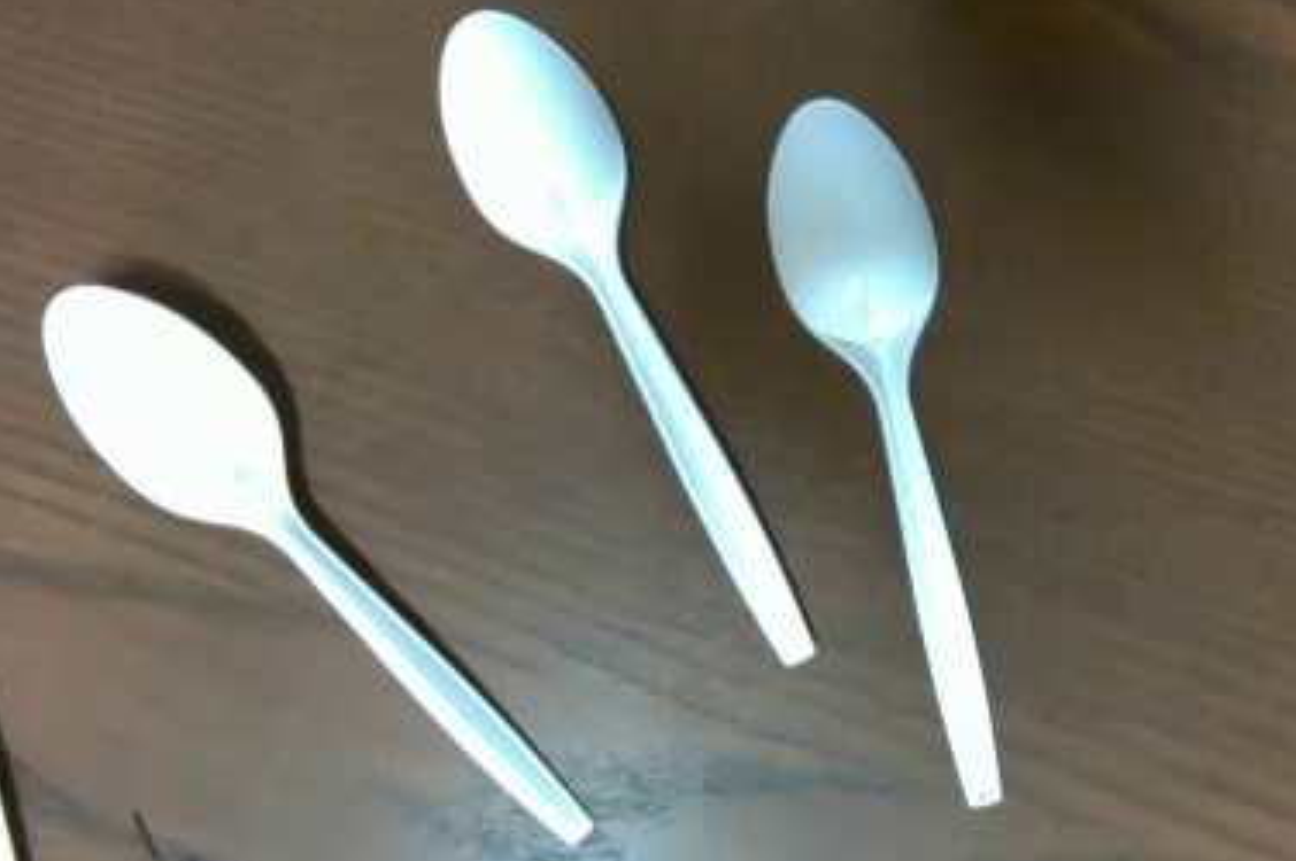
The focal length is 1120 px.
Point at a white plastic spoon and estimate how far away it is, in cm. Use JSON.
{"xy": [163, 401], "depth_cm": 25.6}
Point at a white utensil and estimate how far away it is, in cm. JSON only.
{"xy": [539, 160], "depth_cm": 25.6}
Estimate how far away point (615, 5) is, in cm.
25.9
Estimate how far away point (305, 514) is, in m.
0.263
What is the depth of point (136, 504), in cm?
26.3
